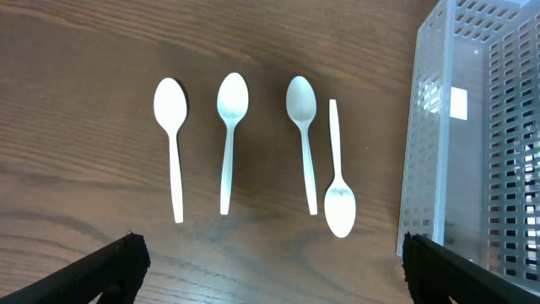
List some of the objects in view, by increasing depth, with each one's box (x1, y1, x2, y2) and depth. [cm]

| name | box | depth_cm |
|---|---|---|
| white plastic spoon | [324, 100, 356, 238] | 31.5 |
| white plastic spoon | [154, 78, 187, 223] | 32.4 |
| white plastic spoon | [217, 73, 249, 214] | 33.4 |
| gray plastic basket | [397, 0, 540, 292] | 33.9 |
| white plastic spoon | [286, 76, 317, 215] | 34.0 |

